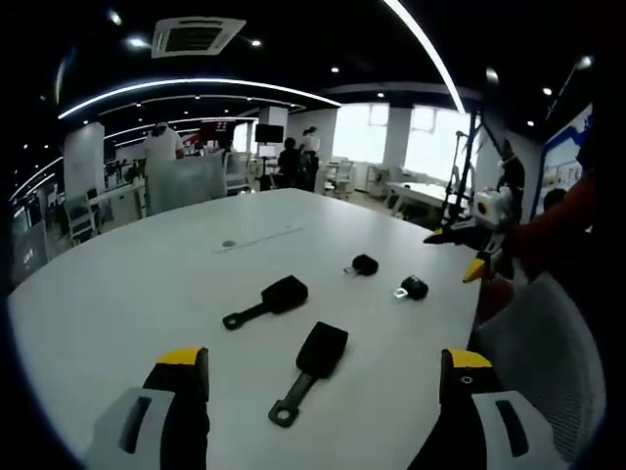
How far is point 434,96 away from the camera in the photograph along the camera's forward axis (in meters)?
3.050

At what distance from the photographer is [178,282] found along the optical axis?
371mm

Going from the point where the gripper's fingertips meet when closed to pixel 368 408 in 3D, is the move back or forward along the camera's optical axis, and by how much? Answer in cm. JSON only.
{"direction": "forward", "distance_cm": 7.8}

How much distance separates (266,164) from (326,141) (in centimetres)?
248.5

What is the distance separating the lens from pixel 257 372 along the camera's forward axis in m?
0.231

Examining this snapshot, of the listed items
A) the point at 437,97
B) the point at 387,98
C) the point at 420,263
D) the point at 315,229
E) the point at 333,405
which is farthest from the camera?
the point at 387,98

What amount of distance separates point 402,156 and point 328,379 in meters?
4.888

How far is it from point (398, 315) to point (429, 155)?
4.551m

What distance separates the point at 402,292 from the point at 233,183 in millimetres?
2604

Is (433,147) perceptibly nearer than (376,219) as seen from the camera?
No

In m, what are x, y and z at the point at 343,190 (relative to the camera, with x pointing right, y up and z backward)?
(0.501, 1.374, -4.582)

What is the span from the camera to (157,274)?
383mm

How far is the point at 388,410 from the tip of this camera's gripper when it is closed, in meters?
0.176

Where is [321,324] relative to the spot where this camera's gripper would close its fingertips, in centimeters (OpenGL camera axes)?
(-0.4, -4.8, -17.0)

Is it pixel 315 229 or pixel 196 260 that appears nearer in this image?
pixel 196 260

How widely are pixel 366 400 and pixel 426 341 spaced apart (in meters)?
0.151

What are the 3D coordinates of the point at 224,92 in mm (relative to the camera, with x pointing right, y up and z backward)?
(-2510, 4070, -3730)

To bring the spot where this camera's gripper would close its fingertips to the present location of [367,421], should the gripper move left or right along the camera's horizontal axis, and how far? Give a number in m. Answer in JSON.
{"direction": "right", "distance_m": 0.050}

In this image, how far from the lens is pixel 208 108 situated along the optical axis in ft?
14.827

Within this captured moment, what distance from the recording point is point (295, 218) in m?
0.754

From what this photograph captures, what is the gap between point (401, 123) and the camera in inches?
152.01

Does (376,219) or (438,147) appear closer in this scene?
(376,219)

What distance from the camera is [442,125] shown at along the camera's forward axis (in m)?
3.279

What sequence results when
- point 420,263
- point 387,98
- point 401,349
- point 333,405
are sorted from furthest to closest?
1. point 387,98
2. point 420,263
3. point 401,349
4. point 333,405

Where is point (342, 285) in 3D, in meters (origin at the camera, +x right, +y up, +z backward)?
(0.043, -0.071, -0.418)

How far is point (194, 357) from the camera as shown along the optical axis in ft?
0.251

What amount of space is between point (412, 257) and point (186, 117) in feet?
24.190
